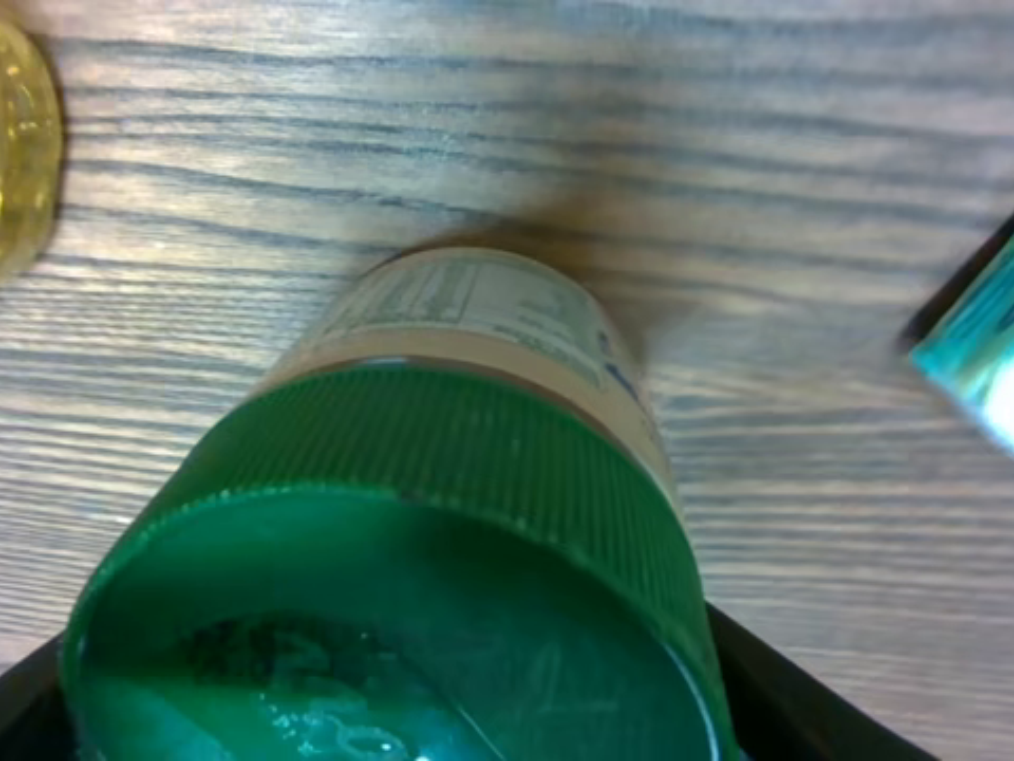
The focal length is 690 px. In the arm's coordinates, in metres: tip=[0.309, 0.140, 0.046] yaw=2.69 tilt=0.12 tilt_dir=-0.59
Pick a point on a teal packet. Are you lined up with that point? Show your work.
Teal packet: at (1010, 335)
Where the gripper would land: (461, 439)
Error right in the picture ≈ 0.083 m
Error up in the picture ≈ 0.035 m
Picture right, in the arm's axes = (cos(yaw), sin(yaw)) = (cos(2.69), sin(2.69)) = (-0.900, 0.436)
Picture up, in the arm's axes = (-sin(yaw), cos(yaw)) = (-0.436, -0.900)
Move = error right × picture right + error up × picture up = 0.083 × (-0.900, 0.436) + 0.035 × (-0.436, -0.900) = (-0.090, 0.005) m
Goal = tip + move = (0.309, 0.140) + (-0.090, 0.005) = (0.219, 0.145) m
Length of the move = √((-0.090)² + 0.005²) = 0.090 m
Lined up (within 0.02 m)? 0.090 ≥ 0.02, so no
